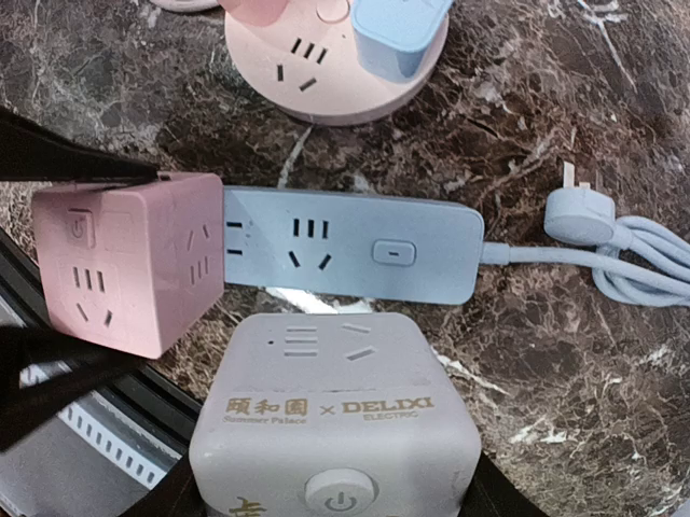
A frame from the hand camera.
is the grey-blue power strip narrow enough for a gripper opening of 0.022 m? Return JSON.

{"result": false}

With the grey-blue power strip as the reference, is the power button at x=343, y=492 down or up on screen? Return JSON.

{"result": "down"}

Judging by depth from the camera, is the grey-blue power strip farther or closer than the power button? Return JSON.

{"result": "farther"}

